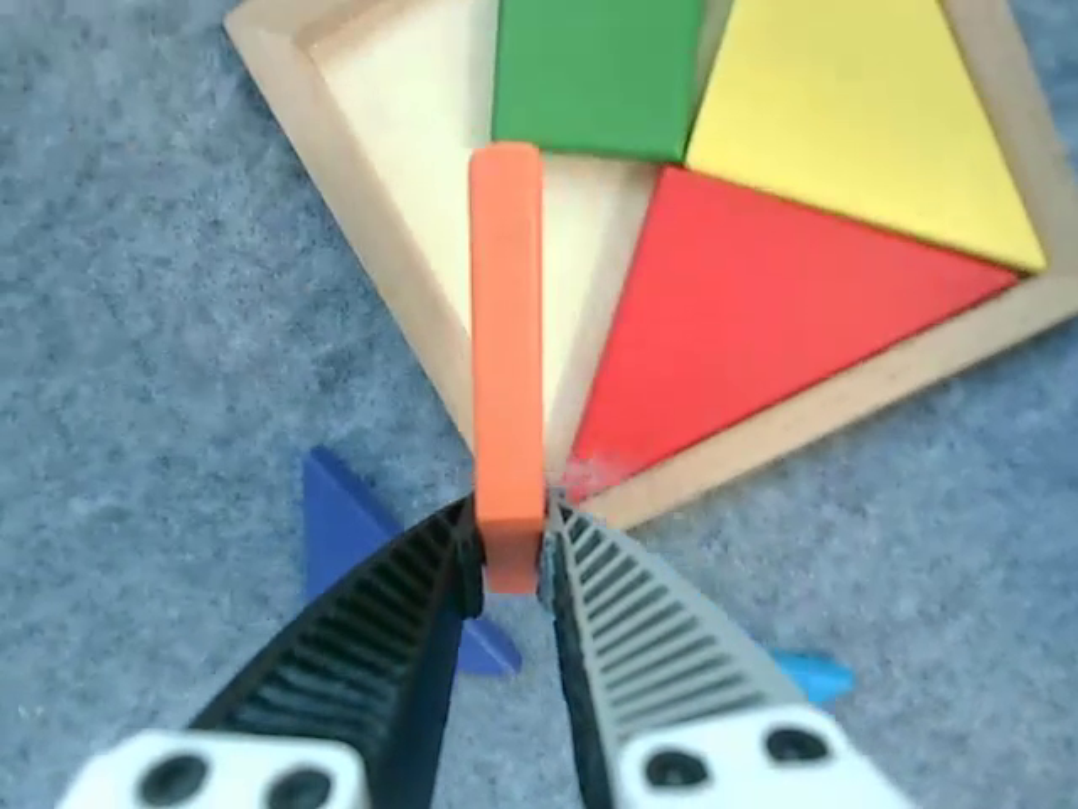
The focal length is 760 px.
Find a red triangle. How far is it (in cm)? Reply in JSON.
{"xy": [758, 294], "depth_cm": 13.9}
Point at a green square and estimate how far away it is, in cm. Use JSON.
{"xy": [593, 75], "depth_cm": 13.2}
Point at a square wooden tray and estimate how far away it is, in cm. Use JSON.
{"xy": [376, 85], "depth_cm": 14.4}
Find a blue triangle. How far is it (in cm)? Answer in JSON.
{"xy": [346, 523], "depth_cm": 15.6}
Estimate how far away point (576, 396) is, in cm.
15.2
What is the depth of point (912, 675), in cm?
16.1
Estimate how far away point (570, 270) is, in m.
0.147
